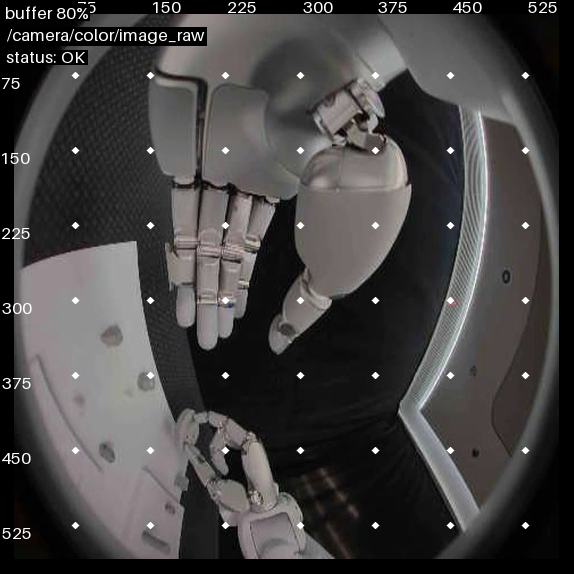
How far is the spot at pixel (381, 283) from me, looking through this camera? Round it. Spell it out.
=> Eighty centimetres.
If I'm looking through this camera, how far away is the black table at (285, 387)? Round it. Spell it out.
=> Ninety-six centimetres.
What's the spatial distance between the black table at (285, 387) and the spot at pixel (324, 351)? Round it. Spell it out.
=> Thirty-three centimetres.
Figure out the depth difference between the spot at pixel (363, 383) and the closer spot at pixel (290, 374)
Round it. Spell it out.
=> Fifteen centimetres.
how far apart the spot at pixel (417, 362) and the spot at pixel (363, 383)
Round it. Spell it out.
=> Seventy-one centimetres.
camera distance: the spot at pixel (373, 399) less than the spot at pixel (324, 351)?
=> No.
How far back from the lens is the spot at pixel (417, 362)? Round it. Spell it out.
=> One hundred sixteen centimetres.
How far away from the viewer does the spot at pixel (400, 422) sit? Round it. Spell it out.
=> One hundred thirty-one centimetres.
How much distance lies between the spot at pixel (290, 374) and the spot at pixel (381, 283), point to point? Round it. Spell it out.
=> Seventy-one centimetres.
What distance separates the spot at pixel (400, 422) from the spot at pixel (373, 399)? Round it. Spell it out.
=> Seventy-six centimetres.
